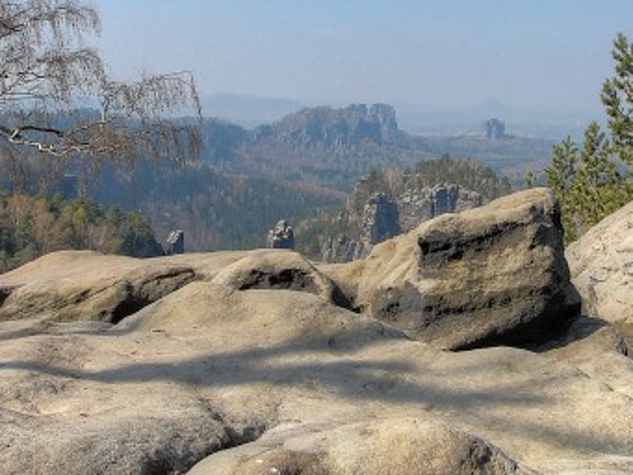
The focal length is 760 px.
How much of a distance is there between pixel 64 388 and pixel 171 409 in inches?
53.5

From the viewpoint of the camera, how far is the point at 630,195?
66.8ft

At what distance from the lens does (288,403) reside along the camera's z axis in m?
7.71

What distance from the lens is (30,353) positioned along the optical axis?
8.70 meters

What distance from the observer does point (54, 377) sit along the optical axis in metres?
8.01

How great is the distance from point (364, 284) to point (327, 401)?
20.1 ft

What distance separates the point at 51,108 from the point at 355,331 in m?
9.49

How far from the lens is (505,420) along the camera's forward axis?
740 cm

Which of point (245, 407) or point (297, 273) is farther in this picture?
point (297, 273)

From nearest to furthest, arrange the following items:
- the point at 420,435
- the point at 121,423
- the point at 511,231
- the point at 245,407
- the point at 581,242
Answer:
1. the point at 420,435
2. the point at 121,423
3. the point at 245,407
4. the point at 511,231
5. the point at 581,242

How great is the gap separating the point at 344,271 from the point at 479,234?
3.42m

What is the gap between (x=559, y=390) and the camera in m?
7.85

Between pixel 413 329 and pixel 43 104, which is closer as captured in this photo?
pixel 413 329

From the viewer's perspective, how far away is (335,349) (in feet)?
30.3

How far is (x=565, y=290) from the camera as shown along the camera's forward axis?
12222mm

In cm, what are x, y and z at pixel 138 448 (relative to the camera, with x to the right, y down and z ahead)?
(-122, 149, 594)

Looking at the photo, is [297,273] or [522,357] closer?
[522,357]

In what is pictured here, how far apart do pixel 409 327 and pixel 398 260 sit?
5.24 ft

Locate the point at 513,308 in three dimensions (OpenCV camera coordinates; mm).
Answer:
(3250, 1160, 12118)

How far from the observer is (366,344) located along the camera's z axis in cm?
944

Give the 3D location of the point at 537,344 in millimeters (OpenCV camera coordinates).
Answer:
(3737, 1780, 12418)

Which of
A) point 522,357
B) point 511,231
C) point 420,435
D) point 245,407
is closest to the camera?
point 420,435

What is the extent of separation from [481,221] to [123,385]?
6802 millimetres
